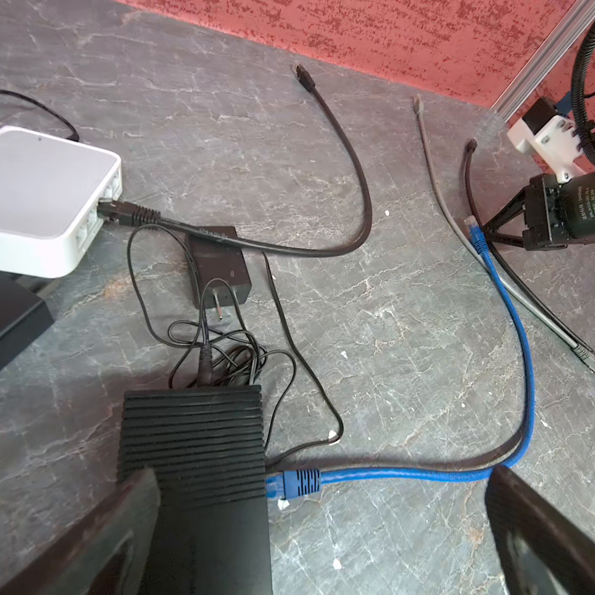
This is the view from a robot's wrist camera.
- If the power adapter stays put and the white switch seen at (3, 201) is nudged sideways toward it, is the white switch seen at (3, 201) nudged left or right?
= right
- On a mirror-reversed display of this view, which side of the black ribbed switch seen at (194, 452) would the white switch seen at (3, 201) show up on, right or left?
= right
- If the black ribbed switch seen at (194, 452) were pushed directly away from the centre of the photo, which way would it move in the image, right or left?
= left
